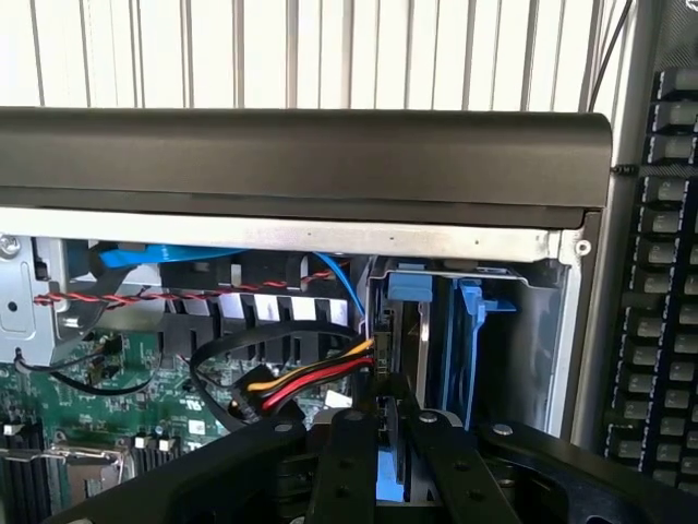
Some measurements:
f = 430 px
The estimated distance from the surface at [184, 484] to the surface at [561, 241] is 0.126 metres.
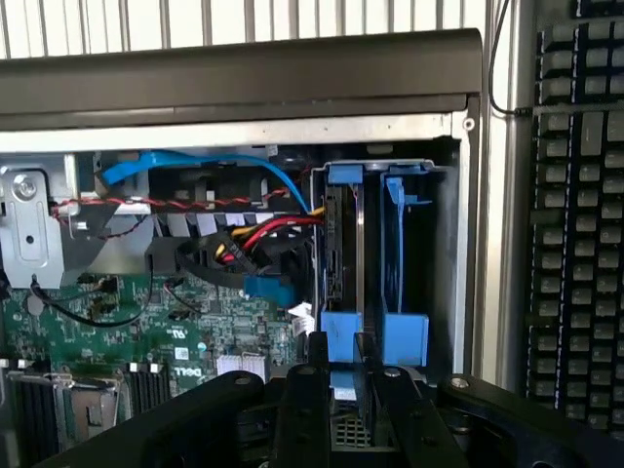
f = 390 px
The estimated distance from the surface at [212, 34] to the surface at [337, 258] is 0.271 metres.
